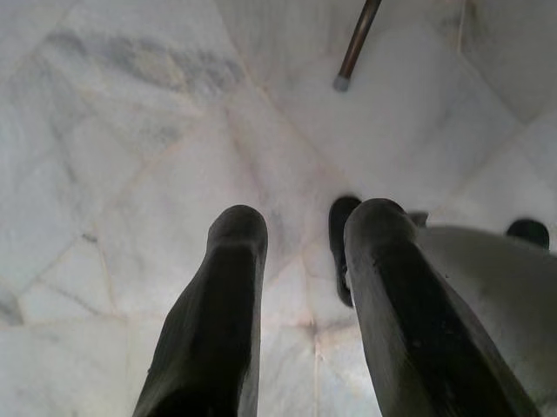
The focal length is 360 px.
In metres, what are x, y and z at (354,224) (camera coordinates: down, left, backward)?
(0.004, -0.019, -0.091)

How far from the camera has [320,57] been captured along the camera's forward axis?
0.568 meters

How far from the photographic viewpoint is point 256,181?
23.25 inches

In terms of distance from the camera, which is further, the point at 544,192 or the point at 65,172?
the point at 65,172

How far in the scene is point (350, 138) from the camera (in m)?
0.572

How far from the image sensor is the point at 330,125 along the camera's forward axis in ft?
1.880

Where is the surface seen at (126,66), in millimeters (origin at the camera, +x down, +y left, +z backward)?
(-241, 261, -600)

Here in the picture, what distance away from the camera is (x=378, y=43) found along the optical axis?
557mm

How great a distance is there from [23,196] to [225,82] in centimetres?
41.7

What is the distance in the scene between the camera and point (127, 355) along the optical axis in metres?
0.630

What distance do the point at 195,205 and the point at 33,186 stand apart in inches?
11.79

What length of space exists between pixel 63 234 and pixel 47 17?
1.253 ft

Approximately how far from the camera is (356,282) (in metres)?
0.091

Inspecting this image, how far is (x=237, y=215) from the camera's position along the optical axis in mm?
93

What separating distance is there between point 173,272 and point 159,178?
16.3 cm

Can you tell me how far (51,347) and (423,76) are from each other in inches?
31.26

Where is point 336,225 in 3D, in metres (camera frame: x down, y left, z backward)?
(0.028, -0.091, -0.581)

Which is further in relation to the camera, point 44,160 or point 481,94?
point 44,160

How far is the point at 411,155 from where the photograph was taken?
1.853 feet

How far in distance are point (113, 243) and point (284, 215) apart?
11.96 inches
